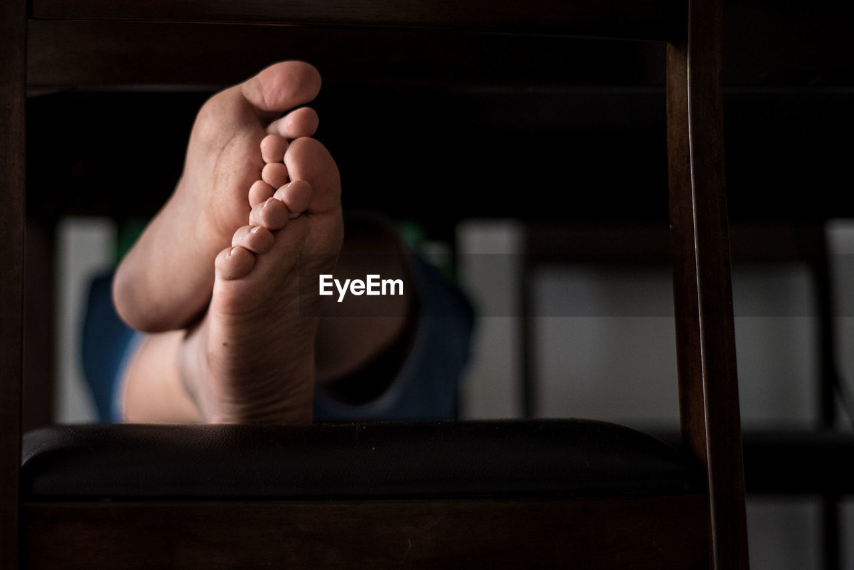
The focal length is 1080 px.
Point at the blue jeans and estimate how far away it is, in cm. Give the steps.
Location: (397, 401)
Edge pixels: (83, 353), (466, 357)
Size in the image = √((466 − 83)² + (357 − 353)²) = 383 px
Actual size ≈ 36.6 cm
Distance from the camera = focal length × actual size / size in the image = 1080 × 36.6 / 383 = 103.2 cm
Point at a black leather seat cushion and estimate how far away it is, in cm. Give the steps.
Location: (349, 461)
Edge pixels: (27, 461), (692, 461)
Size in the image = 692 − 27 = 665 px
Actual size ≈ 36.5 cm
Distance from the camera = focal length × actual size / size in the image = 1080 × 36.5 / 665 = 59.3 cm
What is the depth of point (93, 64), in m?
0.80
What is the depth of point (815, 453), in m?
1.05
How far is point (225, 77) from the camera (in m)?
0.81
